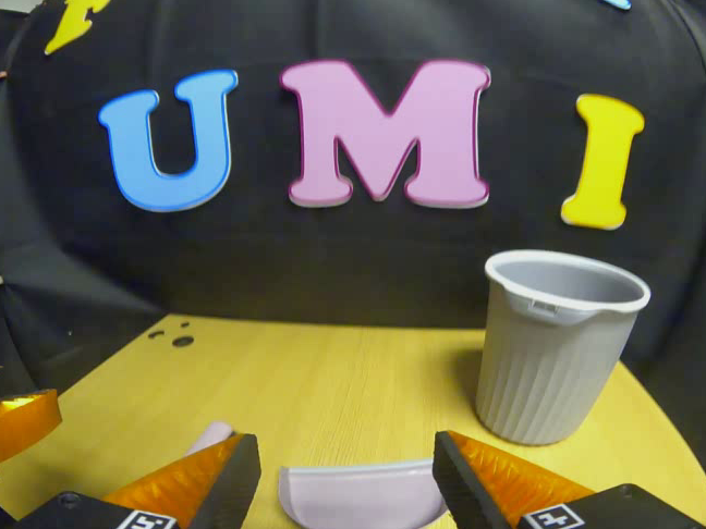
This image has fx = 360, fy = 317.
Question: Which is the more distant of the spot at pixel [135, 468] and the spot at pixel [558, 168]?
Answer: spot at pixel [558, 168]

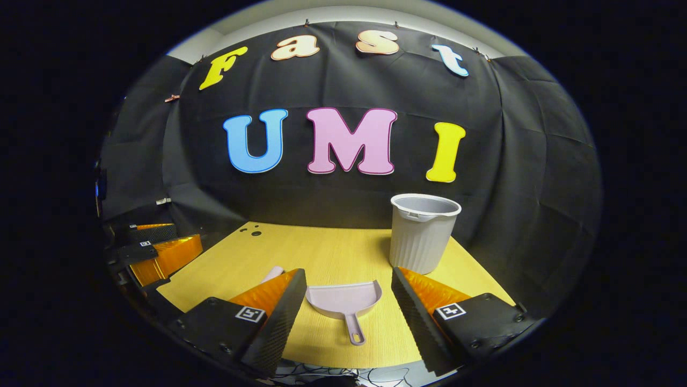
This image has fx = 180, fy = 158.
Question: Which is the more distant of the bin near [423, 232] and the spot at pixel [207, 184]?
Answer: spot at pixel [207, 184]

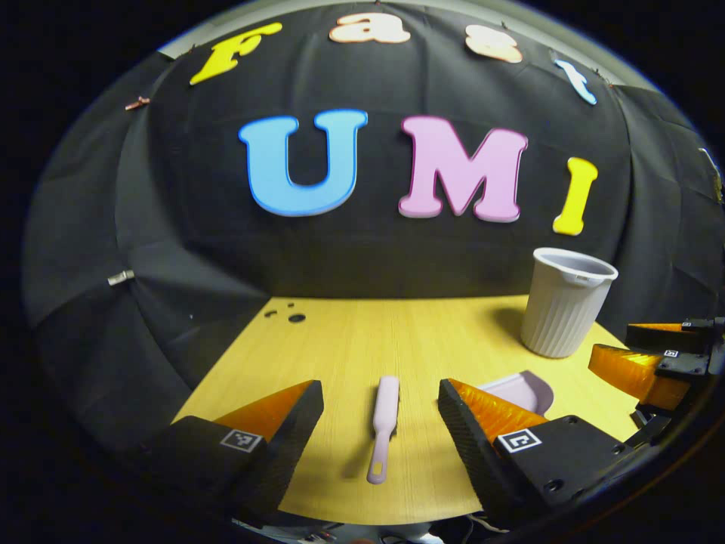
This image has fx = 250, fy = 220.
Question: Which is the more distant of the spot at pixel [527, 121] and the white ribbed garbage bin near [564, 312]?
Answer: spot at pixel [527, 121]

